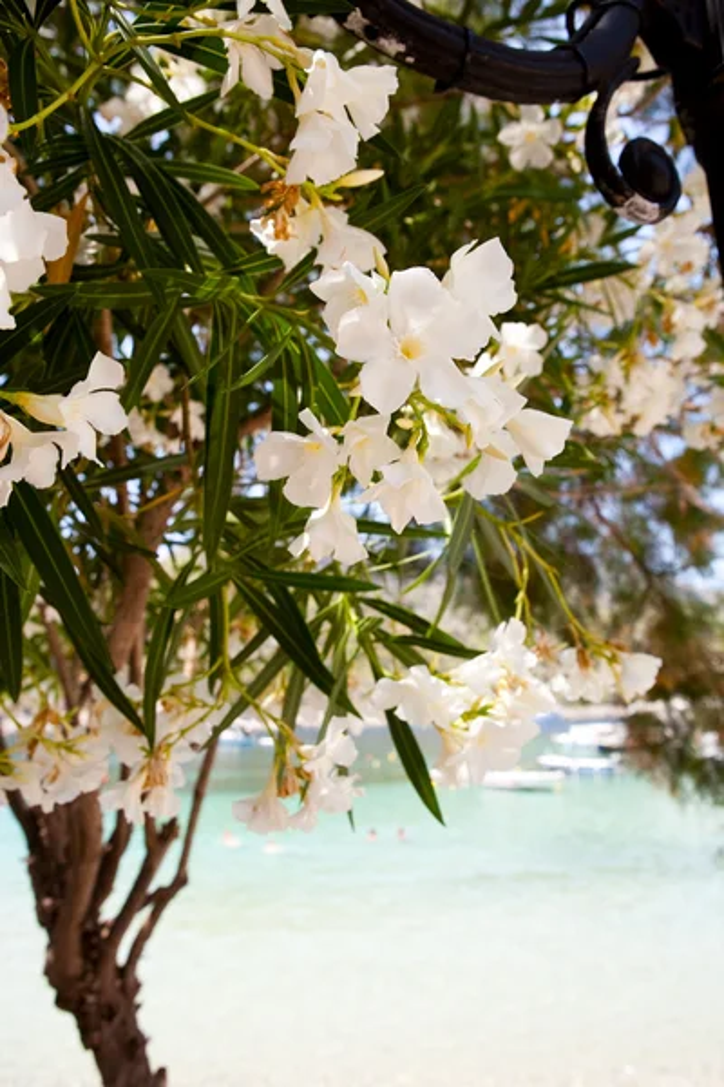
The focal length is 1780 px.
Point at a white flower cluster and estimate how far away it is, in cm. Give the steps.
Pixel: (422, 392)
Endpoints: (310, 551), (509, 261)
Size in the image = sqrt((509 - 310)^2 + (551 - 261)^2) = 352 px
Physical size ≈ 12.2 cm
Distance from the camera = focal length * physical size / size in the image = 1780 * 12.2 / 352 = 61.7 cm
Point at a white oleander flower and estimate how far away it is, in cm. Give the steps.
Pixel: (408, 343)
Endpoints: (388, 412), (429, 270)
Size in the image = sqrt((429 - 388)^2 + (412 - 270)^2) = 148 px
Physical size ≈ 4.8 cm
Distance from the camera = focal length * physical size / size in the image = 1780 * 4.8 / 148 = 57.7 cm
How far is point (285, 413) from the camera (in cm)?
78.4
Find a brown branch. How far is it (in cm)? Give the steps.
Pixel: (180, 870)
Endpoints: (129, 982), (218, 740)
Size in the image = sqrt((218 - 129)^2 + (982 - 740)^2) = 258 px
Physical size ≈ 19.7 cm
Distance from the camera = focal length * physical size / size in the image = 1780 * 19.7 / 258 = 135.9 cm
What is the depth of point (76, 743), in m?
0.941
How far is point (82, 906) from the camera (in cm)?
125.9
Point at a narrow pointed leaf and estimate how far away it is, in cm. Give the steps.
Pixel: (66, 591)
Endpoints: (15, 486), (142, 729)
Size in the image = sqrt((142 - 15)^2 + (729 - 486)^2) = 274 px
Physical size ≈ 11.1 cm
Distance from the camera = focal length * physical size / size in the image = 1780 * 11.1 / 274 = 72.1 cm
